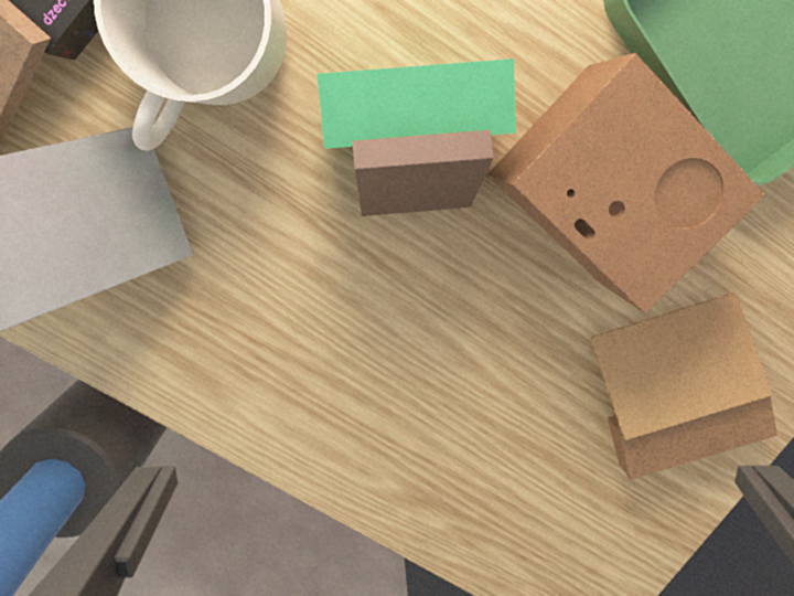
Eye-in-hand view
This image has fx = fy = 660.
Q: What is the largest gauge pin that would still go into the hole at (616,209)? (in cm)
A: 1.0
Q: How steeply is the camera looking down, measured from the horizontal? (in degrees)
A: 75
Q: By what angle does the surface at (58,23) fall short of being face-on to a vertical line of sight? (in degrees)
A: 0
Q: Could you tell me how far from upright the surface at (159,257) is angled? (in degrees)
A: 43
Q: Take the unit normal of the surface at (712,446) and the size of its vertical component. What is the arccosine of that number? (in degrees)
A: 0
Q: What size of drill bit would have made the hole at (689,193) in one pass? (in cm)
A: 4.1
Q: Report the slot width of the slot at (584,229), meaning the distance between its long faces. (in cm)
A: 0.7
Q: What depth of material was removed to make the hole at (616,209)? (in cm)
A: 0.5
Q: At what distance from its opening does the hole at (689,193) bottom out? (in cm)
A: 0.3
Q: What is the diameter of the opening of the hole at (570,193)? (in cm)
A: 0.5
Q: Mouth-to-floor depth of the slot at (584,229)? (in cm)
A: 1.3
